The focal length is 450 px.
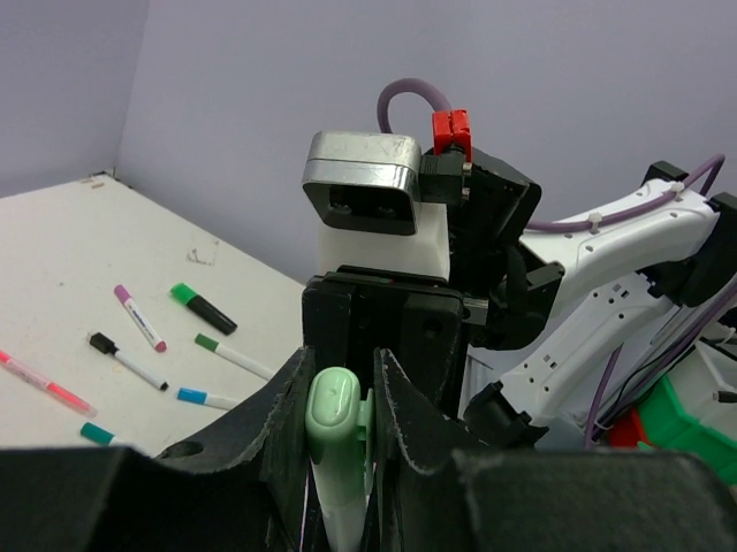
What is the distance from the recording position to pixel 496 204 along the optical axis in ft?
0.78

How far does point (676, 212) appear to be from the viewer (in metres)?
0.38

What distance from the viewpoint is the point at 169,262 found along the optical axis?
0.69 m

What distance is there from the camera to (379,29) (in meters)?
0.68

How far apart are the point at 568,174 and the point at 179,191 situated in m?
0.70

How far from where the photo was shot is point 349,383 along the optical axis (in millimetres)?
123

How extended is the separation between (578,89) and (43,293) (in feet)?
2.53

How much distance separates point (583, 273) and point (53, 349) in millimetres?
536

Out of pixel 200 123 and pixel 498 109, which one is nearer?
pixel 498 109

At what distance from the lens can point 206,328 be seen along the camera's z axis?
0.61m

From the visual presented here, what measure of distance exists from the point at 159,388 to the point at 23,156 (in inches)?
17.89

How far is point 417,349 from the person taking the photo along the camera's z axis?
177 mm

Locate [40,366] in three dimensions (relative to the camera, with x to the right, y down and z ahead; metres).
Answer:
(-0.348, 0.090, 0.461)

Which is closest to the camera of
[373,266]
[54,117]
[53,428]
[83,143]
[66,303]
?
[373,266]

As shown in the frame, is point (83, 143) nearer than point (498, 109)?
No

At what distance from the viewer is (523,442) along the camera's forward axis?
0.50 metres

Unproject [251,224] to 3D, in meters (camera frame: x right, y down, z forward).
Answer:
(-0.236, -0.104, 0.853)
